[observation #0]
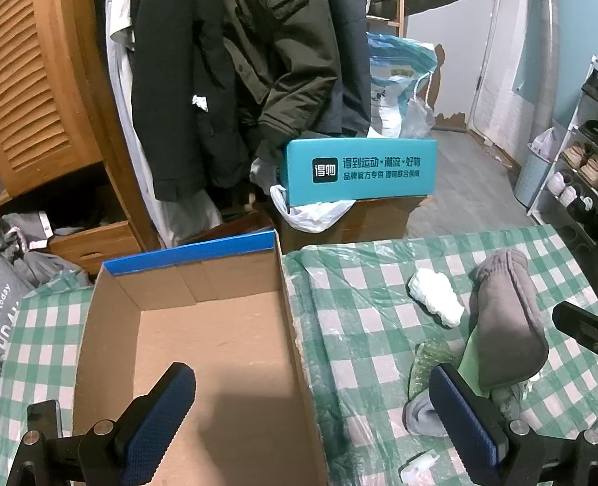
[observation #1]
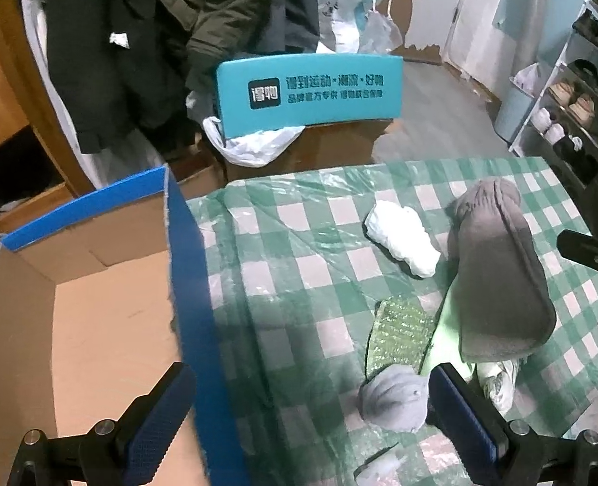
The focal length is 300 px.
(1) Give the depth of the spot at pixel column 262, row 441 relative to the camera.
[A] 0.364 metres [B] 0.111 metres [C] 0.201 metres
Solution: C
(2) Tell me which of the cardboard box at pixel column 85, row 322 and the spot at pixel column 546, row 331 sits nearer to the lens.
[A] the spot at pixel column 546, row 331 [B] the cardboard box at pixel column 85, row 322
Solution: A
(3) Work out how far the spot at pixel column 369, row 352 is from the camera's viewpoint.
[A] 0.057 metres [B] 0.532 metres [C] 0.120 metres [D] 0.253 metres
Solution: D
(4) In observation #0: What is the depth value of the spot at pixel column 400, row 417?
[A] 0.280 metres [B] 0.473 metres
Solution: A
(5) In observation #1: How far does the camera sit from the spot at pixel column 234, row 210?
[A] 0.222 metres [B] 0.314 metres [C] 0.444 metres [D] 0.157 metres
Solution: B
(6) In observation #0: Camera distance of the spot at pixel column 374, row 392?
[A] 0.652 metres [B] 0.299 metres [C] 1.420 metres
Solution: B
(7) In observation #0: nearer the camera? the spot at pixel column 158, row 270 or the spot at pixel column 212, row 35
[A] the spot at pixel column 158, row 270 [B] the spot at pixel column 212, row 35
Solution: A
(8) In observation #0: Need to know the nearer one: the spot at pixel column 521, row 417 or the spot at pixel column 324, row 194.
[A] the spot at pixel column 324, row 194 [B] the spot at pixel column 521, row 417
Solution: B
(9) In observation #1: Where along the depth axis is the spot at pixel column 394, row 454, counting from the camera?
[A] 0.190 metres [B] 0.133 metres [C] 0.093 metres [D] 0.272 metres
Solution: A
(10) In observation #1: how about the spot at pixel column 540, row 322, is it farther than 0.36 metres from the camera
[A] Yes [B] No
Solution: B
